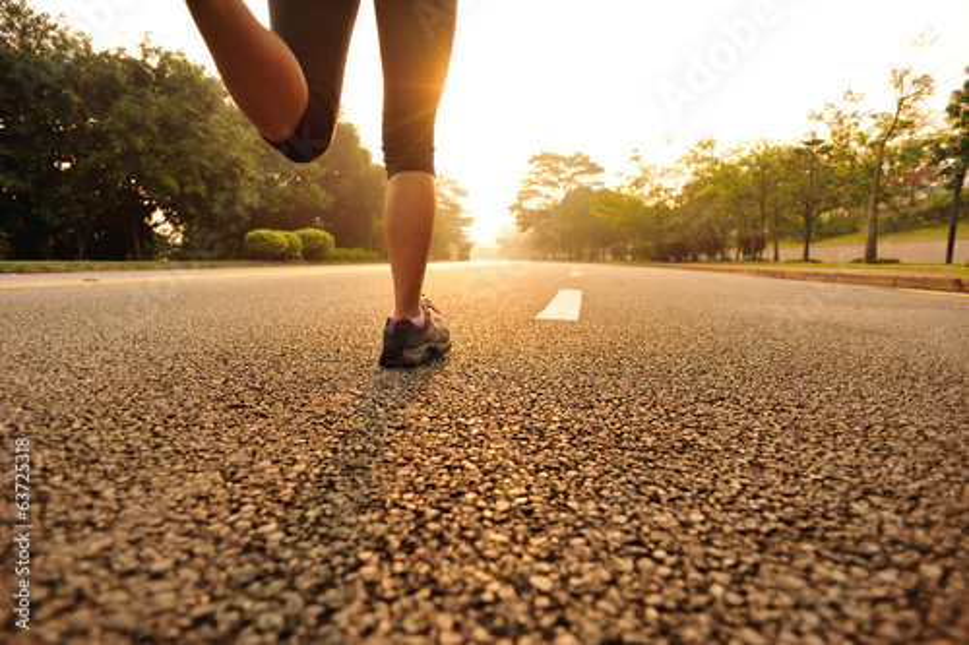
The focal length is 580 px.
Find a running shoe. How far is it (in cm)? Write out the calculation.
Pixel: (415, 339)
Edges: (380, 357), (444, 326)
Span in pixels = √((444 - 380)² + (357 - 326)²) = 71 px
Real span ≈ 14.0 cm
Depth = focal length · real span / span in pixels = 580 · 14.0 / 71 = 114.4 cm
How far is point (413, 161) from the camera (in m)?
1.191
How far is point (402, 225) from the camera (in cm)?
116.0
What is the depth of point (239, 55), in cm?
84.2
